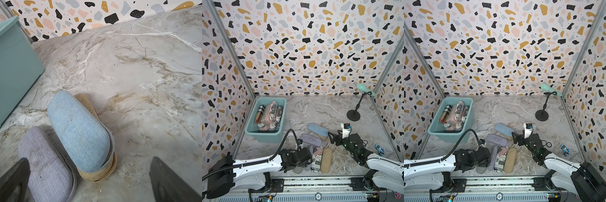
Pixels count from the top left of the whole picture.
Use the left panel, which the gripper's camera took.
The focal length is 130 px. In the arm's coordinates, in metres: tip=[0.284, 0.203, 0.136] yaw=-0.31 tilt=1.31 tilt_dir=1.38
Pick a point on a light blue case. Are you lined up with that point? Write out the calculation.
Light blue case: at (79, 131)
Going straight down, the gripper lands at: (127, 199)
Gap right in the picture ≈ -0.040 m
Gap up in the picture ≈ 0.064 m
Picture right, in the arm's axes = (cos(yaw), sin(yaw)) = (cos(-0.31), sin(-0.31)) = (0.952, -0.305)
Picture up, in the arm's axes = (-sin(yaw), cos(yaw)) = (0.305, 0.952)
Move = gap right × picture right + gap up × picture up = -0.040 × (0.952, -0.305) + 0.064 × (0.305, 0.952) = (-0.019, 0.073) m
Goal = tip + move = (0.284, 0.203) + (-0.019, 0.073) = (0.265, 0.276) m
Distance to move = √((-0.019)² + 0.073²) = 0.075 m
Lined up (within 0.02 m)? 0.075 ≥ 0.02, so no
